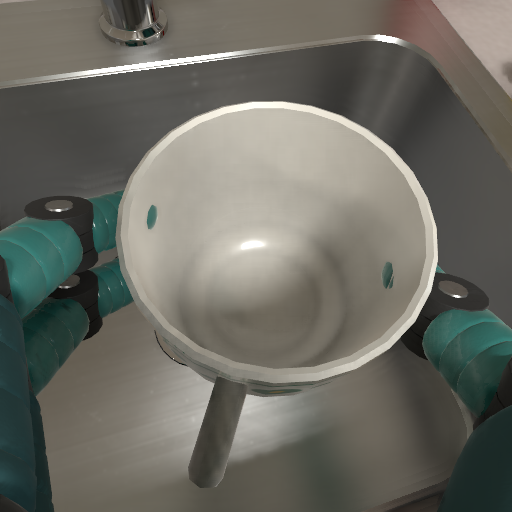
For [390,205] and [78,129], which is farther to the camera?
[78,129]

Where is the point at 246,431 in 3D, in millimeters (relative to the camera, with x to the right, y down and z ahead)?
(-8, 154, 339)

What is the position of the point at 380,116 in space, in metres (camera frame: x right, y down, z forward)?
(0.124, -0.139, 0.386)

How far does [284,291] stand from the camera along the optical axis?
16.5 centimetres

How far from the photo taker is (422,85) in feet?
1.101

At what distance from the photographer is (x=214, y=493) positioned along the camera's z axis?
317 millimetres

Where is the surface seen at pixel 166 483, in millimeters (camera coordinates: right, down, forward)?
(-73, 187, 318)

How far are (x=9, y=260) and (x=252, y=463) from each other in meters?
0.310

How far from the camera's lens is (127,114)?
1.066 ft

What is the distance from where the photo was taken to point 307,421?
346 millimetres

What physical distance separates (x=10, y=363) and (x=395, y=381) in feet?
1.205

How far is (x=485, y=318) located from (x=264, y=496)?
0.294 metres

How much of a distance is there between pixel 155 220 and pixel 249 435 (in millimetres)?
277

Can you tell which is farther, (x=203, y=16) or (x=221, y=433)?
(x=203, y=16)

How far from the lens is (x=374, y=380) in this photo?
366 millimetres

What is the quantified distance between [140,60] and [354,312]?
0.260 metres

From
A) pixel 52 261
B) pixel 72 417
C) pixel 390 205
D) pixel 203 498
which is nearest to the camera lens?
pixel 52 261

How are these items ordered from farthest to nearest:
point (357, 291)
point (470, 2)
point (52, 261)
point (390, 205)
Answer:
point (470, 2) → point (357, 291) → point (390, 205) → point (52, 261)

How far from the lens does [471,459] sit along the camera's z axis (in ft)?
0.209

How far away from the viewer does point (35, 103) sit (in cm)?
29.5

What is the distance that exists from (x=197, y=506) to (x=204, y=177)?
0.290 meters

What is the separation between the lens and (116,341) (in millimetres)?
368

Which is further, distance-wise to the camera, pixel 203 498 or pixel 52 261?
pixel 203 498
